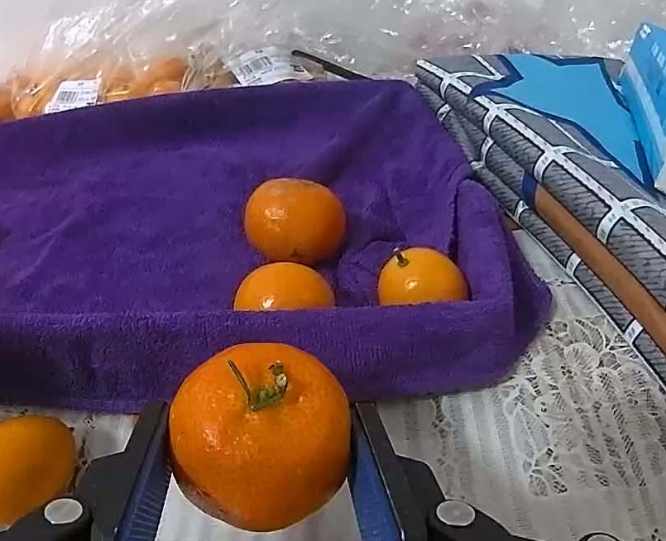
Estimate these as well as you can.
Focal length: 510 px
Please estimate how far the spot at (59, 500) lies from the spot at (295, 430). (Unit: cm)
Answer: 4.9 centimeters
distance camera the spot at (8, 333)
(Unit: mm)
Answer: 147 millimeters
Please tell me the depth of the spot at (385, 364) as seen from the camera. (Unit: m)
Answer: 0.156 meters
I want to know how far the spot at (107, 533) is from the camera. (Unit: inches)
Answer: 2.6 inches
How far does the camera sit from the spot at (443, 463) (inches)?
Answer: 5.9 inches
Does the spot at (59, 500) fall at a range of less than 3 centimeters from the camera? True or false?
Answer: false
